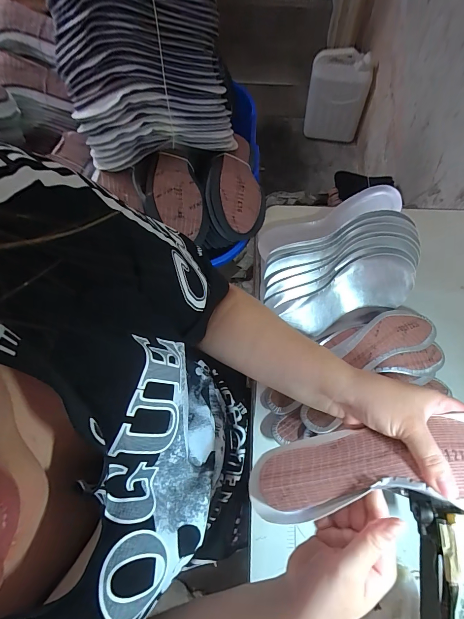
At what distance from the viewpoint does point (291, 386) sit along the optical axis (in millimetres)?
333

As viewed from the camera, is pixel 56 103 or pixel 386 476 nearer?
pixel 386 476

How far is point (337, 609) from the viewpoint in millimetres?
207

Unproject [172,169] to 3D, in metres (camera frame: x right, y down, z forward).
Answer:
(-0.095, -0.232, 0.595)

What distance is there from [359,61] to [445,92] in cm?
65.0

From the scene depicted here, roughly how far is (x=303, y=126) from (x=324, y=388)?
5.667 feet

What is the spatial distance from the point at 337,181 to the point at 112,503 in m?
1.20

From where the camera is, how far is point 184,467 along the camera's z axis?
0.30 m

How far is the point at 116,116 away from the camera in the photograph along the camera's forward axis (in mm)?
545

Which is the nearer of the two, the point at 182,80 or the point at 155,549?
the point at 155,549

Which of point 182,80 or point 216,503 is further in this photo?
point 182,80

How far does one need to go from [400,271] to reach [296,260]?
161mm

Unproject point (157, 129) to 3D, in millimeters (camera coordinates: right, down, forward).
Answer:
(-112, -280, 566)

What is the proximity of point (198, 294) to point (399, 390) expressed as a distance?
23.0 centimetres

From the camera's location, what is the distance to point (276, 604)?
0.795 ft

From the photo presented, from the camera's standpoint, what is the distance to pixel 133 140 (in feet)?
1.85

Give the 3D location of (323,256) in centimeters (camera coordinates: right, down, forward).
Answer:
(15.4, -8.2, 52.1)

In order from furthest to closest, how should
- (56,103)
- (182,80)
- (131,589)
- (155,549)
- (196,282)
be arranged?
(56,103), (182,80), (196,282), (155,549), (131,589)

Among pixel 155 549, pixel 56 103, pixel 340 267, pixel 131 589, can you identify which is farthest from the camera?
pixel 56 103

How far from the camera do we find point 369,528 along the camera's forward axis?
0.22 metres

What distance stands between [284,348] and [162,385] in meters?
0.14

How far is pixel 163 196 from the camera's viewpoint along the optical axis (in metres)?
0.58

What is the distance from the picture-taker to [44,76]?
26.73 inches
